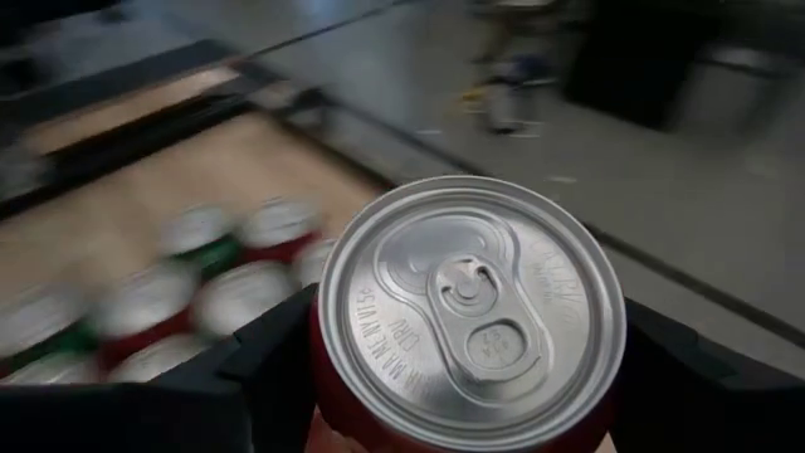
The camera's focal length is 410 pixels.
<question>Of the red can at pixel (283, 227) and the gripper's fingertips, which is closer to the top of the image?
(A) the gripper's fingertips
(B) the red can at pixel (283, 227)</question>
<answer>(B) the red can at pixel (283, 227)</answer>
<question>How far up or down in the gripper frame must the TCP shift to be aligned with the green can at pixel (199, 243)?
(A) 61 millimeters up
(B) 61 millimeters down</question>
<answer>(B) 61 millimeters down</answer>
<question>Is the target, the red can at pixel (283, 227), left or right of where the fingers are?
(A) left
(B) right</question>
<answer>(A) left</answer>
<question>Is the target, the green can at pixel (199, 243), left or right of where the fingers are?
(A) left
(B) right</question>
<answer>(A) left</answer>
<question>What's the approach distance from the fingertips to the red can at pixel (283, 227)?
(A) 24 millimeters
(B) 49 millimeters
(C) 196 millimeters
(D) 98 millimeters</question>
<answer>(C) 196 millimeters</answer>
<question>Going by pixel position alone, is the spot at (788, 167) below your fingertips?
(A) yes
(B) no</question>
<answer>(B) no</answer>
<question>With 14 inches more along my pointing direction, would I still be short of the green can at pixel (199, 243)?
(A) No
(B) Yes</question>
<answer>(A) No</answer>
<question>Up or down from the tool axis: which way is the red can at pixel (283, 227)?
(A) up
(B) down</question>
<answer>(B) down</answer>
